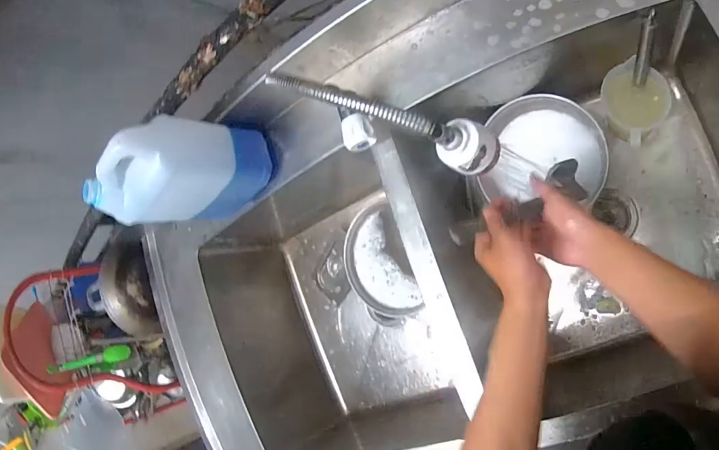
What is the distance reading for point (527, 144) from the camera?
71.2 centimetres

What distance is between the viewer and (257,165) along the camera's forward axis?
2.507 ft

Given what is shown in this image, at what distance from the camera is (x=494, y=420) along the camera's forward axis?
14.36 inches

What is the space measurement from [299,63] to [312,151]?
177 millimetres

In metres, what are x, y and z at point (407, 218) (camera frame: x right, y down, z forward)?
(0.071, -0.009, 0.622)

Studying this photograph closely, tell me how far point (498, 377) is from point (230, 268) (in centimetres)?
81.5

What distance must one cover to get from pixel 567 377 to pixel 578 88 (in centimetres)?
57.4

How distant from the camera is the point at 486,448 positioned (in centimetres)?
35.4

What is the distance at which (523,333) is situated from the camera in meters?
0.39

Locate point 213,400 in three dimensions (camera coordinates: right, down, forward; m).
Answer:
(-0.371, 0.392, 0.909)

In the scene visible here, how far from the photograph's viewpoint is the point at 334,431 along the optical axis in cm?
101.6

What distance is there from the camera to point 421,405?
0.96 metres

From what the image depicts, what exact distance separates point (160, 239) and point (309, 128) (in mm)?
528

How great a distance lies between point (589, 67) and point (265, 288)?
926mm

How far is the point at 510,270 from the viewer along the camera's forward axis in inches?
16.44

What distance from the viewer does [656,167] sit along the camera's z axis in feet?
2.16

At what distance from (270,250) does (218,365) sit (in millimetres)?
355

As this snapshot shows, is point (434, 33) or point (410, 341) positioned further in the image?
point (410, 341)

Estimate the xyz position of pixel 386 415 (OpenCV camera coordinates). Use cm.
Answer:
(5.3, 47.8, 99.0)
